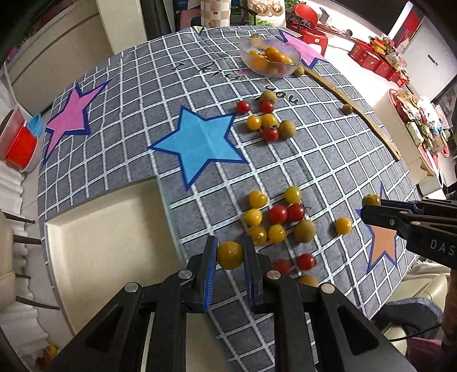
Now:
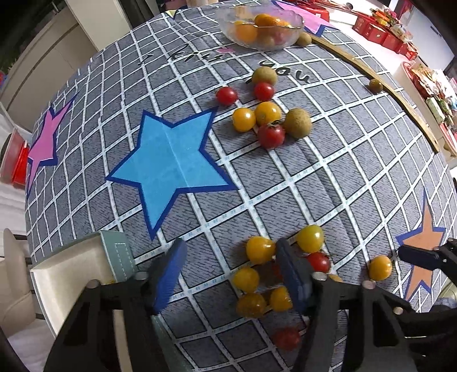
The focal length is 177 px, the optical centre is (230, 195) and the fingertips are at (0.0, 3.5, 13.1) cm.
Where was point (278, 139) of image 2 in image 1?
[275, 137]
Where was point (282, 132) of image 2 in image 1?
[277, 133]
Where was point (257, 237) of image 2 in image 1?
[259, 192]
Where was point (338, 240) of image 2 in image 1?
[311, 202]
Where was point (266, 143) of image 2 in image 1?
[267, 138]
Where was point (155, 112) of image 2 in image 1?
[191, 108]
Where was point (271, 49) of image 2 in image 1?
[274, 77]
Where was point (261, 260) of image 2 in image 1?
[262, 207]
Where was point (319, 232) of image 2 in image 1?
[298, 191]
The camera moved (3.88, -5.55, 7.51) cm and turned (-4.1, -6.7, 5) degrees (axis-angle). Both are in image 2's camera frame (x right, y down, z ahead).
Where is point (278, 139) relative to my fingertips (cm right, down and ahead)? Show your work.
Same point in image 1: (275, 137)
Lens distortion: too large to triangulate
Depth ≈ 13.2 cm
Right of the camera ≈ 3.9 cm
Down from the camera ≈ -4.4 cm
Offset = (right, down, depth) − fingertips = (3.9, -4.4, 13.2) − (0.0, 3.5, 13.1) = (3.9, -7.9, 0.1) cm
Between the fingers? no
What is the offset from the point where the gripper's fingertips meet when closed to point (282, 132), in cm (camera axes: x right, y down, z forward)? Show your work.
Same point in image 1: (277, 133)
Lens distortion: too large to triangulate
Depth ≈ 13.1 cm
Right of the camera ≈ 4.2 cm
Down from the camera ≈ -5.0 cm
Offset = (right, down, depth) − fingertips = (4.2, -5.0, 13.1) − (0.0, 3.5, 13.1) = (4.2, -8.5, 0.0) cm
Between the fingers? no
